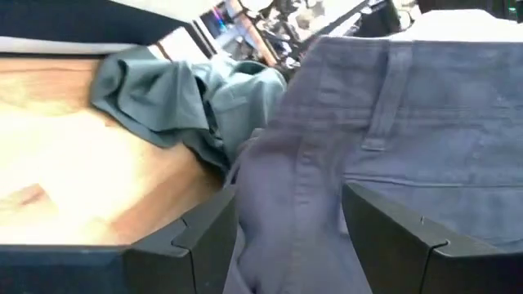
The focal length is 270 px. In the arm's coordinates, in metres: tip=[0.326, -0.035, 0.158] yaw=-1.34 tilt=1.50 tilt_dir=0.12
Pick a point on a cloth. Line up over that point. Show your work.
Cloth: pixel (194, 104)
Spot straight below the gripper: below the picture
Offset right in the picture ~ -0.024 m
Offset up in the picture ~ 0.232 m
Picture right, in the arm's axes = (cos(yaw), sin(yaw)) = (cos(-1.34), sin(-1.34)) = (0.229, -0.973)
Picture up, in the arm's axes = (-sin(yaw), cos(yaw)) = (0.973, 0.229)
Move = offset right * picture right + offset up * picture up = -0.024 * (0.229, -0.973) + 0.232 * (0.973, 0.229) = (0.220, 0.076) m
Goal = tip + move = (0.326, -0.035) + (0.220, 0.076) = (0.546, 0.041) m
Distance to move = sqrt(0.220**2 + 0.076**2) = 0.233 m
Lined up to begin with (within 0.02 m)? 0.233 >= 0.02, so no
